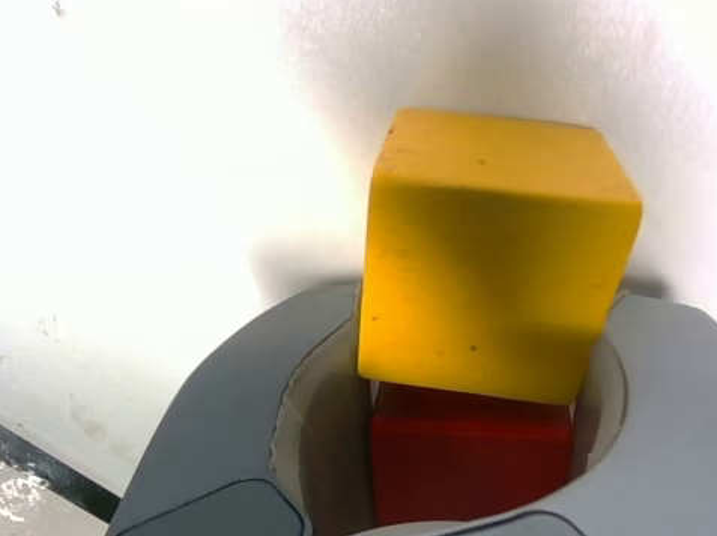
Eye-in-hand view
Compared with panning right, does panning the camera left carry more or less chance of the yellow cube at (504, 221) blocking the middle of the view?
less

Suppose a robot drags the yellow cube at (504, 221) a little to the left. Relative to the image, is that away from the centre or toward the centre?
toward the centre

